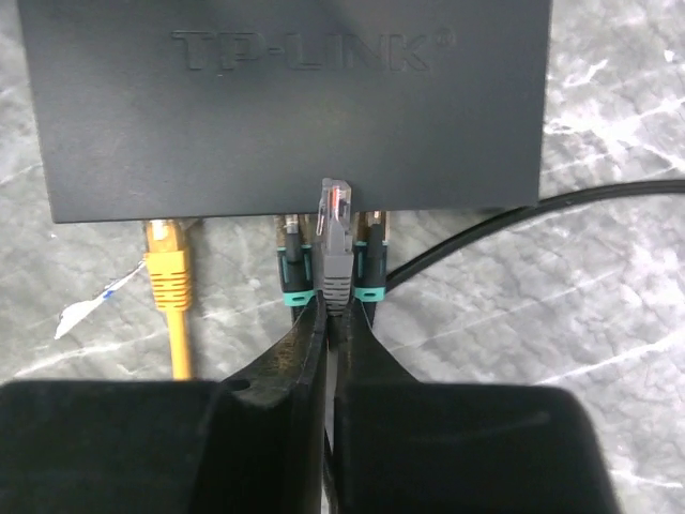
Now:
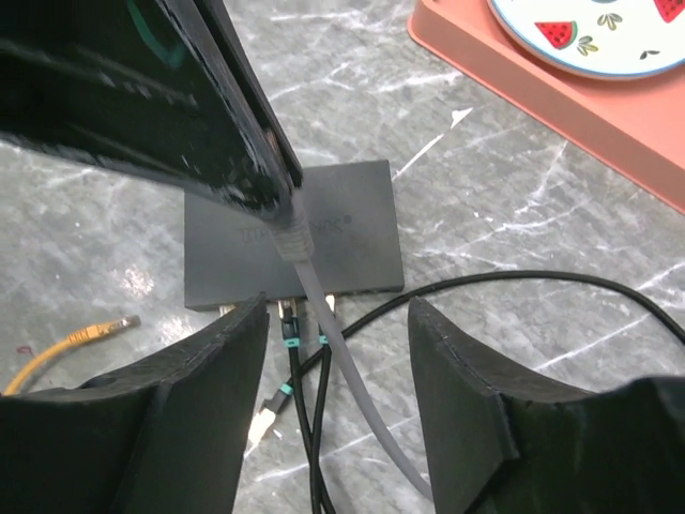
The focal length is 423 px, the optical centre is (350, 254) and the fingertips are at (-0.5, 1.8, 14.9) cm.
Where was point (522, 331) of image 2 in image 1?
[678, 281]
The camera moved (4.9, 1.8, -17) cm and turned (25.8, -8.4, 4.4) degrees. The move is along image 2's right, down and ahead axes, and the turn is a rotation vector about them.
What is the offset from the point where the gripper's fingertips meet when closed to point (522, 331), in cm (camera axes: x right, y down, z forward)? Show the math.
In image 1: (678, 281)
Lens distortion: small
Corrected for the turn = (678, 281) rotated by (-25.8, 8.4, -4.4) degrees = (861, 476)
Shift in x = 861 − 522 = 339 px
Pixels from centre = 861 − 350 = 511 px
Depth = (focal length × move right − pixels from centre × move ahead) ÷ shift = (423 × 4.9 − 511 × (-17)) ÷ 339 = (2072.7 − (-8687)) ÷ 339 = 10759.7 ÷ 339 = 31.7 cm
Right of the camera = (x − centre x) × depth ÷ focal length = (522 − 350) × 31.7 ÷ 423 = 12.9 cm
Down from the camera = (y − centre y) × depth ÷ focal length = (331 − 254) × 31.7 ÷ 423 = 5.8 cm
From the fingertips = (right, down, depth) − fingertips = (12.9, 5.8, 31.7) − (-0.5, 1.8, 14.9) = (13.4, 4.0, 16.8) cm
Would the fingertips close on that exact spot? no
